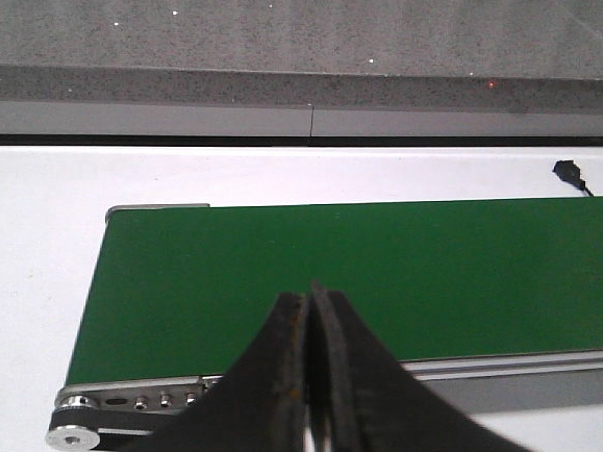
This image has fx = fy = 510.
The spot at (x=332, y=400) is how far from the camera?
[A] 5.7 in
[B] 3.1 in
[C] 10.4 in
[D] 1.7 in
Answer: B
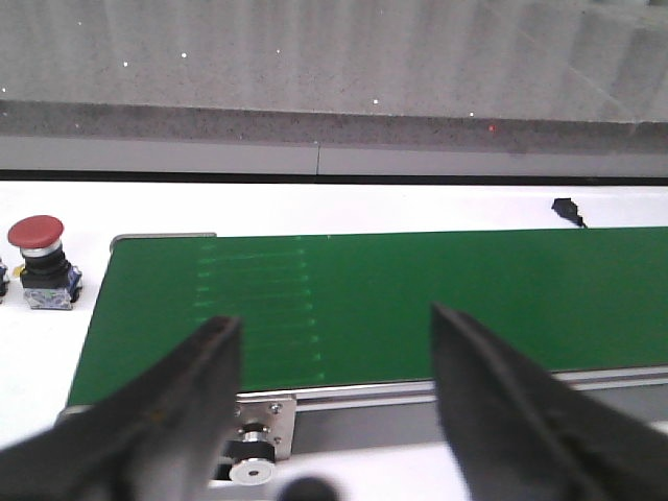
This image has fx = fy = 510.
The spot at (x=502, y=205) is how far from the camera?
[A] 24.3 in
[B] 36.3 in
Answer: A
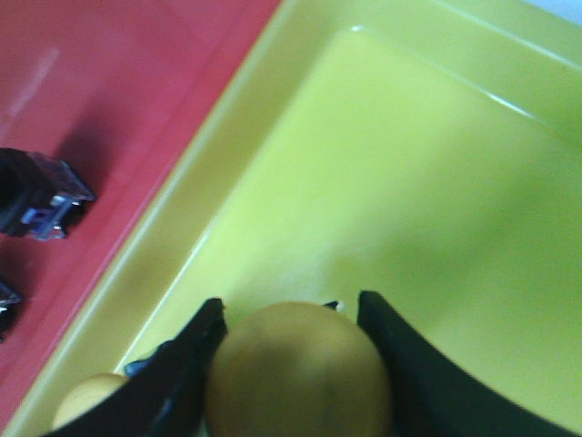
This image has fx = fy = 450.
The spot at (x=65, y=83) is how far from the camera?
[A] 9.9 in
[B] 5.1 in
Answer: A
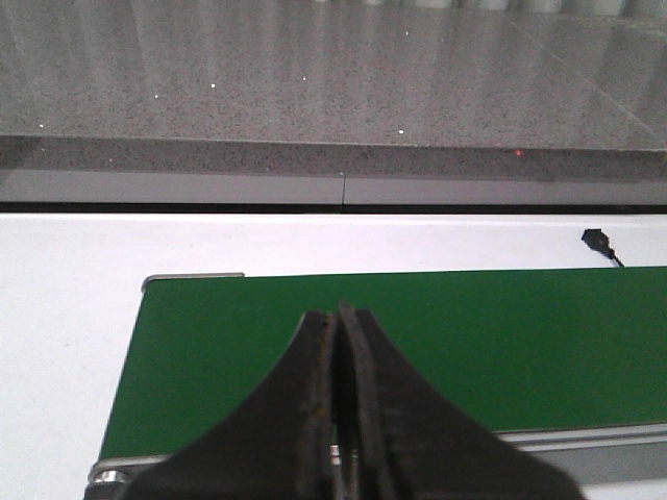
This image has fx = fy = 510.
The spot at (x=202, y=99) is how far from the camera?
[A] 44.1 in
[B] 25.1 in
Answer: B
